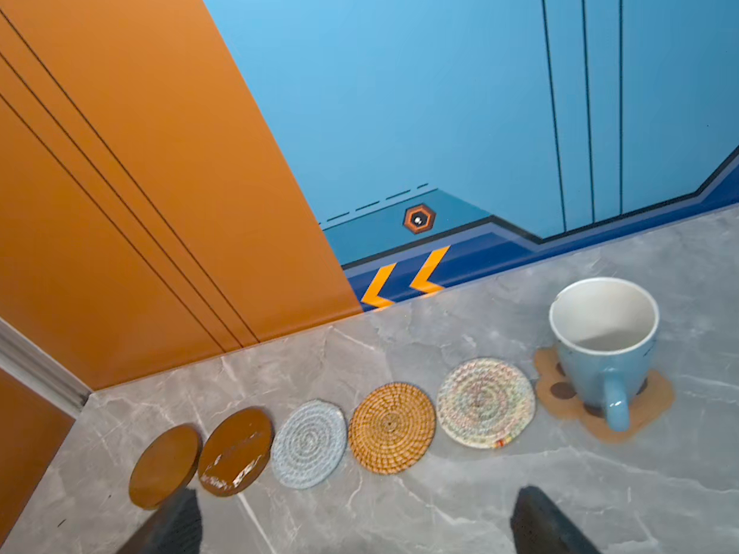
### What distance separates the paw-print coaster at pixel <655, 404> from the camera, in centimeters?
The paw-print coaster at pixel <655, 404> sits about 38.6 cm away.

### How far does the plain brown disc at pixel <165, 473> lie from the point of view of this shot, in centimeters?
I'd estimate 54.5 cm.

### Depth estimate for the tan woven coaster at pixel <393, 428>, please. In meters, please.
Approximately 0.472 m.

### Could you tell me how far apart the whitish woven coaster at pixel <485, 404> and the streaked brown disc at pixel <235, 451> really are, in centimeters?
Around 32.6 cm.

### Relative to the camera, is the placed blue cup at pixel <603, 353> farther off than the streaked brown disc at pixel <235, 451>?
no

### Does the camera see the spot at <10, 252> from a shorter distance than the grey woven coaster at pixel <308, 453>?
no

